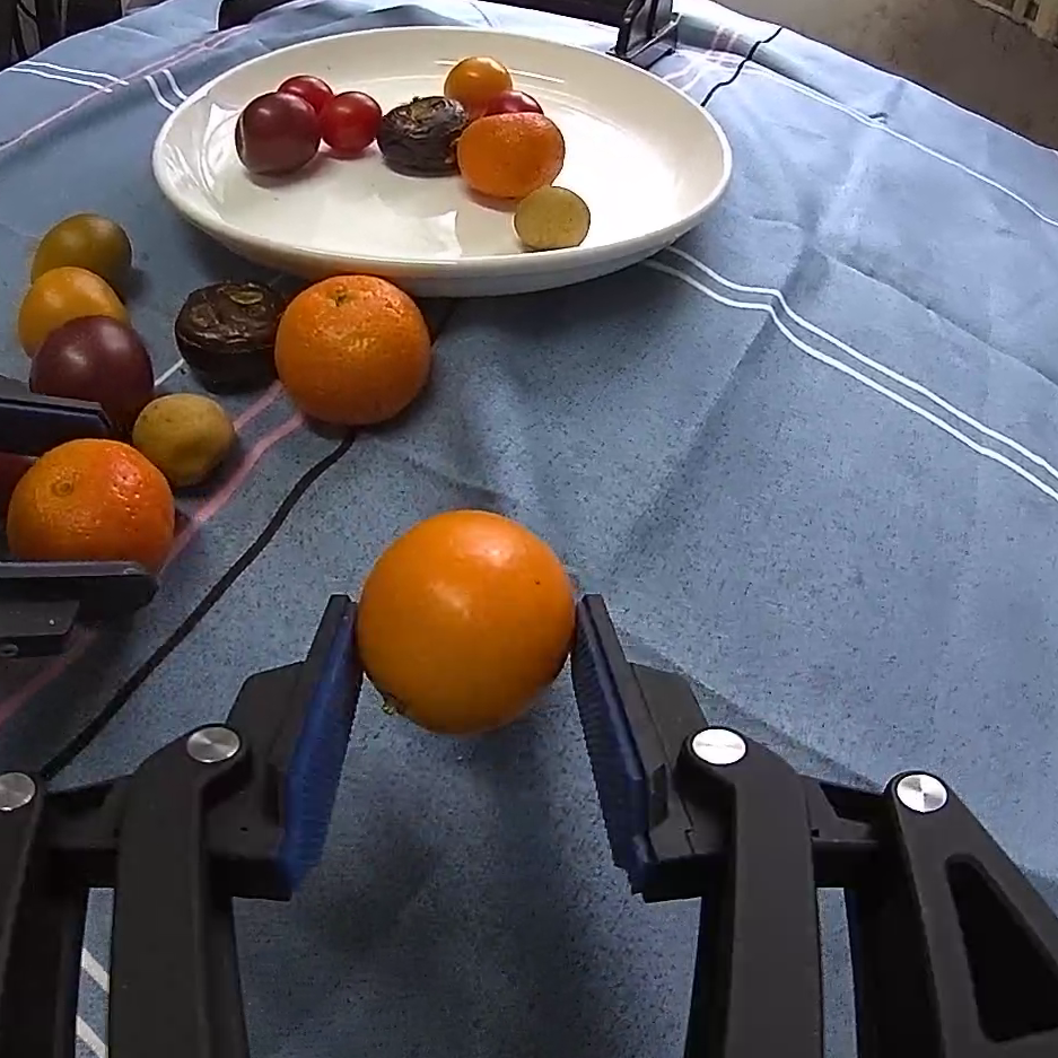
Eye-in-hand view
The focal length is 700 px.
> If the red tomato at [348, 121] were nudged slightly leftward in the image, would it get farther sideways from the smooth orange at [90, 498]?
no
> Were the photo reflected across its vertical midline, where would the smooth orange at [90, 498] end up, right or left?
right
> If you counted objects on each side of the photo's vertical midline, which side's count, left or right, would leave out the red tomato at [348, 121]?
right
